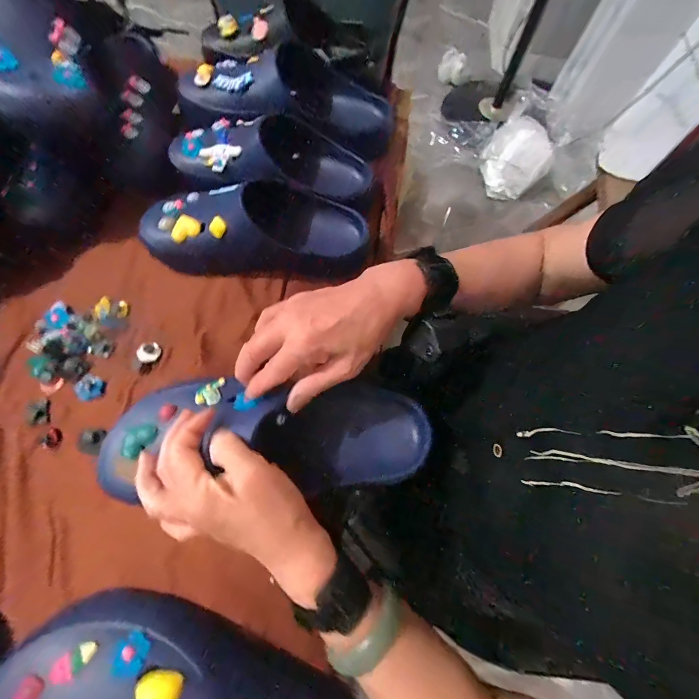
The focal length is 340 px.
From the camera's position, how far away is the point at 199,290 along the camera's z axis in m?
0.406

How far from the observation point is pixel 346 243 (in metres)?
0.422

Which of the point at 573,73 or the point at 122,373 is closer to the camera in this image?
the point at 122,373

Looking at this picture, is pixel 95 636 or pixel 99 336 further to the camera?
pixel 99 336

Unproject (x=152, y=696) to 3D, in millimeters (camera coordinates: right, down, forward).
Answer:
(-133, 235, 228)

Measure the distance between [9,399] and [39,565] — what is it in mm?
167

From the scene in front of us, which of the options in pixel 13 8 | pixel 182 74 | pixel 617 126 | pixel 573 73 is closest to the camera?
pixel 13 8

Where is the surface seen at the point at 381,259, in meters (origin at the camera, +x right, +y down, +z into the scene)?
(0.041, -0.115, 0.431)

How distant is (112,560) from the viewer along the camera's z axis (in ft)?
1.072

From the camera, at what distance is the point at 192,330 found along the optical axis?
1.281 ft

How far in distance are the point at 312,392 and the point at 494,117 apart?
1.468 meters

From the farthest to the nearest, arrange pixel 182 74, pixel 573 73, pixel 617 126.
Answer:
1. pixel 573 73
2. pixel 617 126
3. pixel 182 74

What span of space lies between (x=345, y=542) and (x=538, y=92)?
153.5 cm

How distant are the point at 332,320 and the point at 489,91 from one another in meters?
1.673

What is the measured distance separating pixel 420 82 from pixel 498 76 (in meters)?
0.300

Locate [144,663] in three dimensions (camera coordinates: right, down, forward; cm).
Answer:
(-14.9, 22.9, 24.5)

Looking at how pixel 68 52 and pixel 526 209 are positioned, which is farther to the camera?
pixel 526 209

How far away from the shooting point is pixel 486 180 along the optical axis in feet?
3.798

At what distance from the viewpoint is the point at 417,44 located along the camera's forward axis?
3.999 ft

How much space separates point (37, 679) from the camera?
0.793ft

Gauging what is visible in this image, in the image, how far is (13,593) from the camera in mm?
295

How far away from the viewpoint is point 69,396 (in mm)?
355

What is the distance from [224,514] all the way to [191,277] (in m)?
0.292
